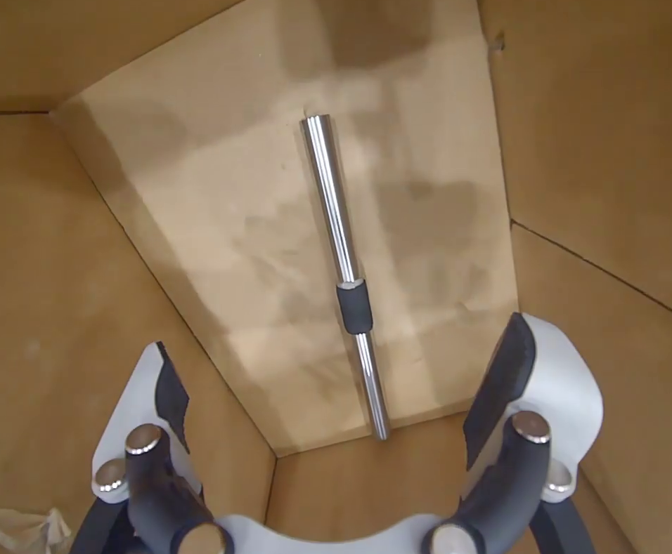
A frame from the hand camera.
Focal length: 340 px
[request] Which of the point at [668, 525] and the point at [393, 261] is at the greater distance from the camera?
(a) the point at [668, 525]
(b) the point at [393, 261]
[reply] b
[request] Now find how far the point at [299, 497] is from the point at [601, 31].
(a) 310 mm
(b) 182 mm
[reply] a
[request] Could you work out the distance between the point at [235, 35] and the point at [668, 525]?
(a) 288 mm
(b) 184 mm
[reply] a
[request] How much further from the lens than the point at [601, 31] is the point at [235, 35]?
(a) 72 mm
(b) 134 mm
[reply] a
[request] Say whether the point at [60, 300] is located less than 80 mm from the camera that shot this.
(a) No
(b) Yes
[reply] a
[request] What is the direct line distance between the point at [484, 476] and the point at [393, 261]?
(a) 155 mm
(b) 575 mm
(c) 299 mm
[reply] a
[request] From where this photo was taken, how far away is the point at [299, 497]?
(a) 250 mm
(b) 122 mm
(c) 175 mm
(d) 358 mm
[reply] a
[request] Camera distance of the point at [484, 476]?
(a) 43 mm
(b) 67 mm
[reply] b
